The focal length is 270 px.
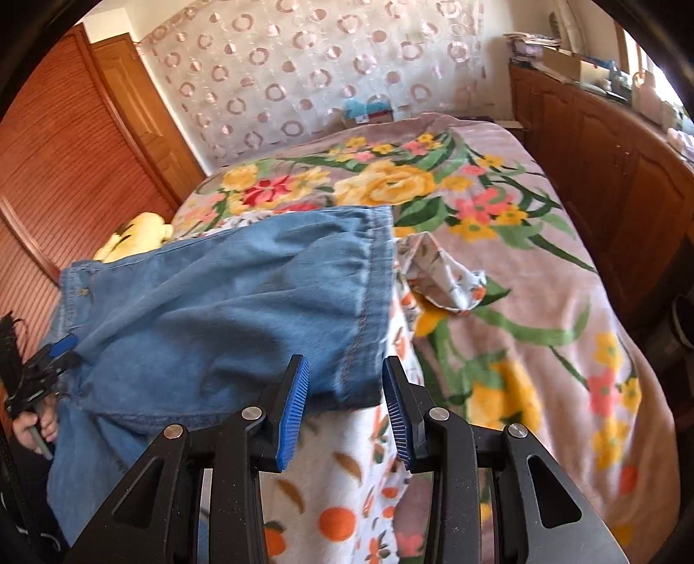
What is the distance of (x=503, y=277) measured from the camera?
42.9 centimetres

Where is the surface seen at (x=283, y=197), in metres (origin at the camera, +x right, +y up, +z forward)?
(-0.189, 0.358, 0.863)

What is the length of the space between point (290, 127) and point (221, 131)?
553 mm

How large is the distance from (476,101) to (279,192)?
1.462 m

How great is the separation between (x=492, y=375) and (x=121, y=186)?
143.9cm

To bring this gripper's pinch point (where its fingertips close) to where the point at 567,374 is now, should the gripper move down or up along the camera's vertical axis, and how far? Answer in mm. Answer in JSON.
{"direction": "down", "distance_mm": 69}

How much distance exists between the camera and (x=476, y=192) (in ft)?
1.957

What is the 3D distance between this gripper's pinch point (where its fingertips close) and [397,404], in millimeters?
43

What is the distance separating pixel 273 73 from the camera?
50.68 inches

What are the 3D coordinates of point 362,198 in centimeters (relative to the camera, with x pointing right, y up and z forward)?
(6.5, 29.4, 72.1)

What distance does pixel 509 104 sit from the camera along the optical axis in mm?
1168

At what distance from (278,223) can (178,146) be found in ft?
7.205

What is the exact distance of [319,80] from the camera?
1.339 m

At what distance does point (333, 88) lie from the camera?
137.9cm

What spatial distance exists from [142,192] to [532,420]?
5.049 ft

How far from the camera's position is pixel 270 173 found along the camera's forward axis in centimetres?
103.9

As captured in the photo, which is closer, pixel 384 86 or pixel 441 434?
pixel 441 434

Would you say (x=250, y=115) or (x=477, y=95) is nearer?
(x=477, y=95)

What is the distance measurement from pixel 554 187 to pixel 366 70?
4.376ft

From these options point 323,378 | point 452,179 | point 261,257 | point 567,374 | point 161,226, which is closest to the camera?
point 323,378

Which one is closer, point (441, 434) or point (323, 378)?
point (441, 434)

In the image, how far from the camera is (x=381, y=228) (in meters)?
0.196

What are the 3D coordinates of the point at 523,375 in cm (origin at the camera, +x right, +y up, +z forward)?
(26.7, -10.4, 31.9)

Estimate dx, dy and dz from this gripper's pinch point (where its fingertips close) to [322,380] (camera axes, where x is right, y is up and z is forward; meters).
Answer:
(-0.009, -0.002, 0.003)

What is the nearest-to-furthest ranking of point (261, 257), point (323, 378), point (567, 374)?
point (323, 378), point (261, 257), point (567, 374)

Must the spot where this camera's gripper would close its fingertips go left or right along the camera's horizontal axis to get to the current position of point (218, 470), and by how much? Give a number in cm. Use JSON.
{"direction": "left", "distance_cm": 3.2}

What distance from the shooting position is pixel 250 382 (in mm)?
147
